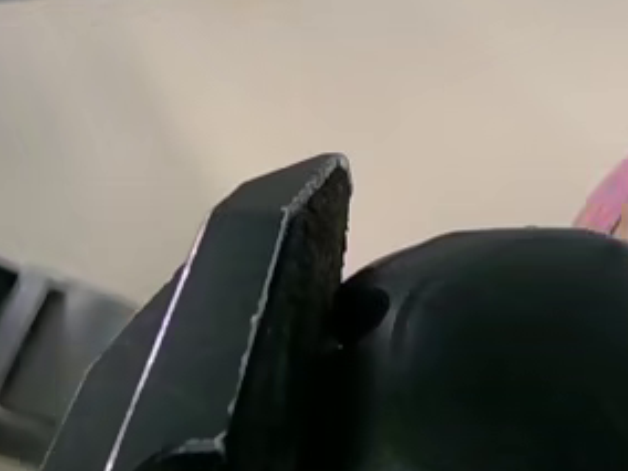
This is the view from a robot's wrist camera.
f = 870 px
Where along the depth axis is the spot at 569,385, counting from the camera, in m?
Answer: Its depth is about 0.069 m.
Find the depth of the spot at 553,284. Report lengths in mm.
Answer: That's 77 mm.
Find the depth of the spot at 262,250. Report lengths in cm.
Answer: I'd estimate 7.3 cm.
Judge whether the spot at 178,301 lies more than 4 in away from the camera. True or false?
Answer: False.
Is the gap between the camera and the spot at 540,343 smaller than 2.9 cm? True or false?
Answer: False.
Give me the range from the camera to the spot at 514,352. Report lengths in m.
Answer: About 0.072 m.
